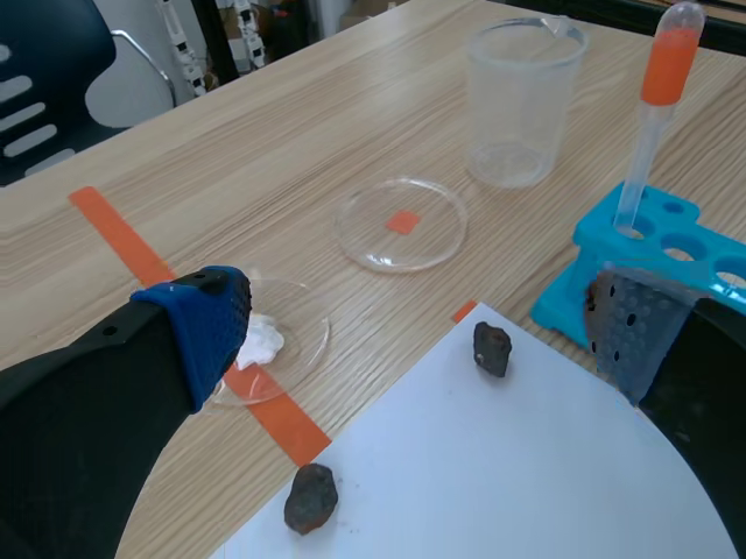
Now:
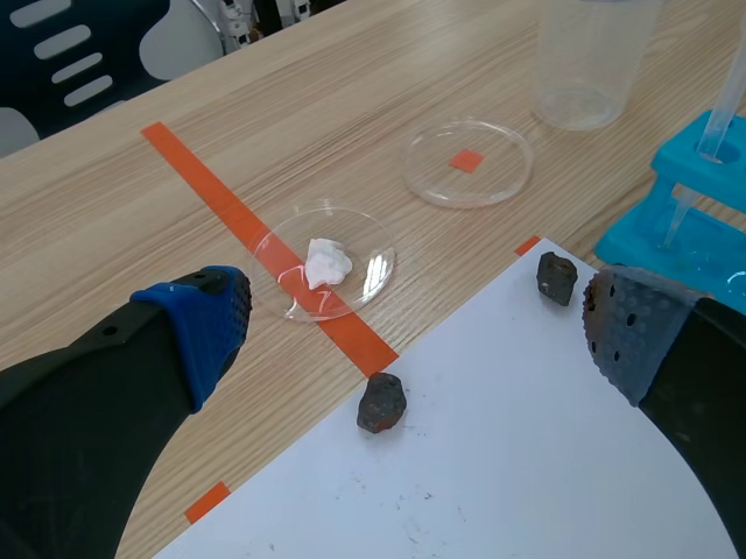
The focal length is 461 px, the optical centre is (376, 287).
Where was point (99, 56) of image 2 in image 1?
[42, 106]
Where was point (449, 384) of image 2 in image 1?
[383, 471]
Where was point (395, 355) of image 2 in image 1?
[328, 440]
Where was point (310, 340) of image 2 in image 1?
[239, 427]
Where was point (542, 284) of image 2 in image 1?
[477, 355]
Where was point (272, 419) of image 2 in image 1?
[195, 522]
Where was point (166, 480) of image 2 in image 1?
out of view
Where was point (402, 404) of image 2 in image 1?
[333, 499]
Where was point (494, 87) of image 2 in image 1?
[431, 144]
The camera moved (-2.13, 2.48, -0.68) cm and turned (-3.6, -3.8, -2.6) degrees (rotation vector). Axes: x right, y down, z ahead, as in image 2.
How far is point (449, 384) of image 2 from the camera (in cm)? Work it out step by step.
Same point in image 1: (383, 471)
Lens distortion: small
With the camera's turn undone = (383, 471) rotated by (3.6, 3.8, 2.6) degrees = (406, 439)
Parallax in y = 439 - 384 = 55 px
Pixels from centre = 439 - 287 = 152 px
Depth = (focal length · move down - pixels from centre · move ahead) / parallax = (461 · 2.48 - 152 · (-0.68)) / 55 = (1143.28 - (-103.36)) / 55 = 1246.64 / 55 = 22.7 cm
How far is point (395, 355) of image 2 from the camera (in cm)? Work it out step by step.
Same point in image 1: (328, 440)
Lens distortion: small
With the camera's turn undone = (328, 440) rotated by (3.6, 3.8, 2.6) degrees = (353, 406)
Parallax in y = 406 - 355 = 51 px
Pixels from centre = 406 - 287 = 119 px
Depth = (focal length · move down - pixels from centre · move ahead) / parallax = (461 · 2.48 - 119 · (-0.68)) / 51 = (1143.28 - (-80.92)) / 51 = 1224.2 / 51 = 24.0 cm
